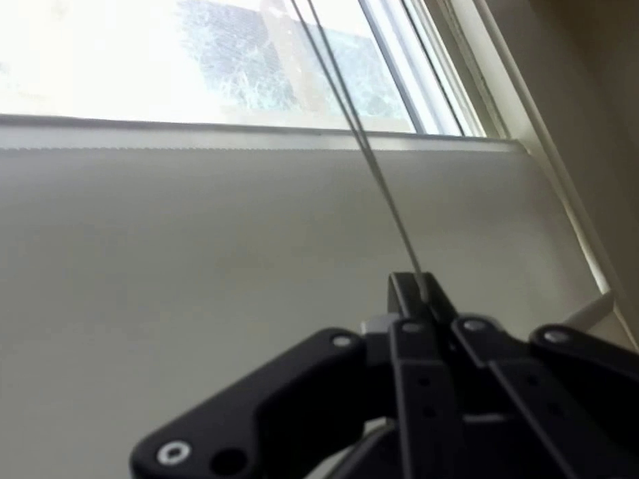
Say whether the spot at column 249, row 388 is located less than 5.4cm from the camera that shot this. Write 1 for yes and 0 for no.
0
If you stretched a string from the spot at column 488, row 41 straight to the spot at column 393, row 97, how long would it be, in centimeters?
14.8
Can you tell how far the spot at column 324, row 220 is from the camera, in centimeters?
32.7
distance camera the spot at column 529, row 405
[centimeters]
8.9
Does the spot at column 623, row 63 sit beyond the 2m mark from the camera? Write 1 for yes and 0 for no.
0
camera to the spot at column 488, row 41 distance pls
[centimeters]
68.9
